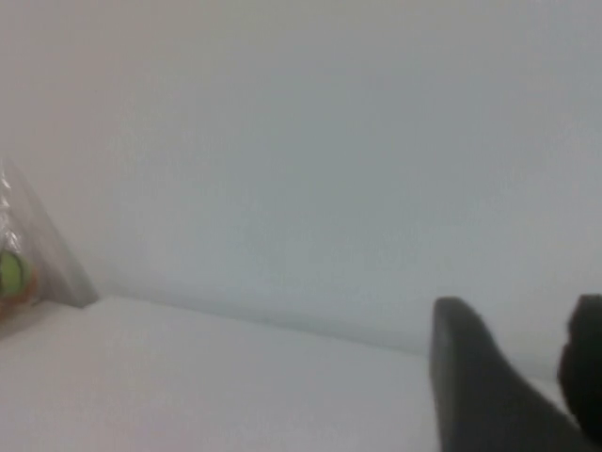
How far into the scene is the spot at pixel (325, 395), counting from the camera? 21.6 inches.
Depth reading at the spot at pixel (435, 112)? 18.5 inches.
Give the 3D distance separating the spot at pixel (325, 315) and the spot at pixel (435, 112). 10.3 inches.
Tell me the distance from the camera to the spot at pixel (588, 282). 17.9 inches.
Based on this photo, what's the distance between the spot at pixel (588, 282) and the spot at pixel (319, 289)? 10.4 inches.
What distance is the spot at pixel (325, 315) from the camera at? 24.8 inches.
